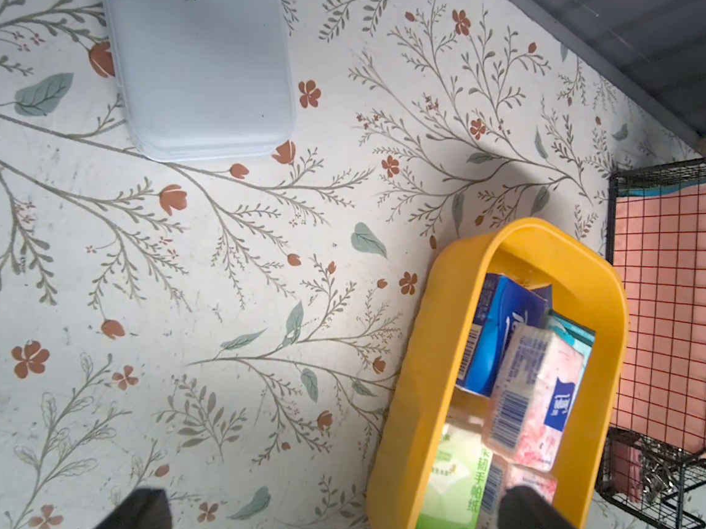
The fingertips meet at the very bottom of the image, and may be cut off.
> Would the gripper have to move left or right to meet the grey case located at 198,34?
left
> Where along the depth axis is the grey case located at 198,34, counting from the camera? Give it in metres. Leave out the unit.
0.209
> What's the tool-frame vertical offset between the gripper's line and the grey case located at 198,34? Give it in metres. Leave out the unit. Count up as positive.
0.095
